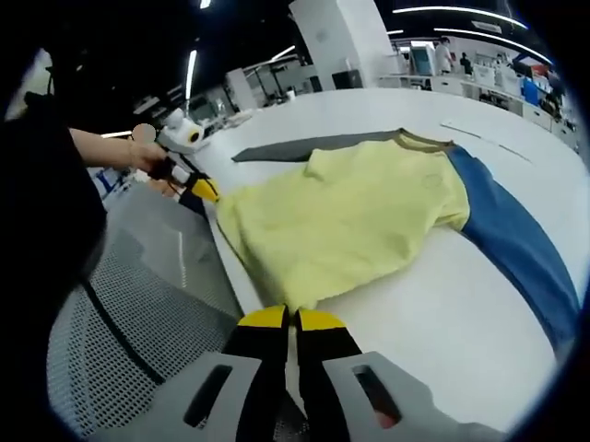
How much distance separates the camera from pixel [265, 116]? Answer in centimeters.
112.3
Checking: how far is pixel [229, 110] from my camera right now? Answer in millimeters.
4979
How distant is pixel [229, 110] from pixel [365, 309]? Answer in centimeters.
621.6
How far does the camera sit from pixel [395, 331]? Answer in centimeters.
11.9
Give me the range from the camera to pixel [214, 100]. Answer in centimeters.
464.6
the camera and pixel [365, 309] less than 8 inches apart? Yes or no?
Yes
